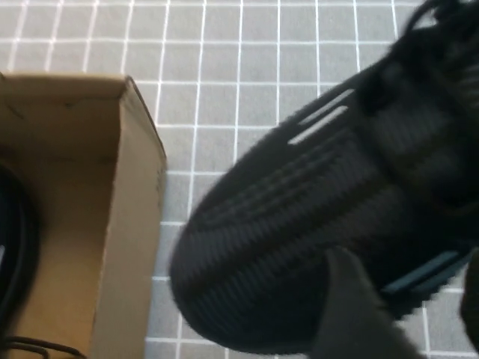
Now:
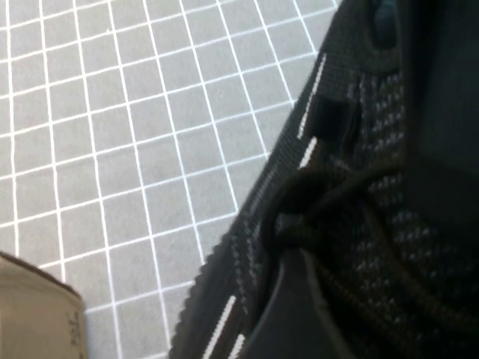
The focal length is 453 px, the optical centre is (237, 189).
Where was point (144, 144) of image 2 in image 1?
[248, 45]
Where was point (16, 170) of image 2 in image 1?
[129, 37]
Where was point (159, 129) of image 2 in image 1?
[265, 35]
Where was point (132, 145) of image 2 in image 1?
[238, 43]
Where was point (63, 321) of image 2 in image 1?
[156, 167]
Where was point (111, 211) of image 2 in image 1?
[206, 96]
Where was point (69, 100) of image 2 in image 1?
out of view
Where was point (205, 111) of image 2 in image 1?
[312, 30]
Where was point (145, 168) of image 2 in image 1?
[245, 66]
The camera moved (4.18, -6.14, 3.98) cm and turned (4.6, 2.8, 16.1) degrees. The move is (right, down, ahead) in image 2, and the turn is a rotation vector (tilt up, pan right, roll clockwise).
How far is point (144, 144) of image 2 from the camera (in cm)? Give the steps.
Same point in image 1: (248, 45)
Lens distortion: small
Without the rotation = (248, 45) rotated by (-4.6, -2.8, -16.1) degrees = (192, 89)
Shift in y = 89 - 144 = -55 px
Pixels from centre = 89 - 189 = -100 px
Depth = (focal length × move down - pixels from centre × move ahead) / shift = (453 × (-6.14) - (-100) × 3.98) / (-55) = (-2781.42 - (-398)) / (-55) = -2383.42 / (-55) = 43.3 cm
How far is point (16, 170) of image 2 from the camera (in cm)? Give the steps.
Same point in image 1: (129, 37)
Lens distortion: small
Without the rotation = (129, 37) rotated by (-4.6, -2.8, -16.1) degrees = (75, 113)
Shift in x = 75 - 16 = 59 px
Pixels from centre = 75 - 237 = -162 px
Depth = (focal length × move right - pixels from centre × move ahead) / shift = (453 × 4.18 - (-162) × 3.98) / 59 = (1893.54 - (-644.76)) / 59 = 2538.3 / 59 = 43.0 cm
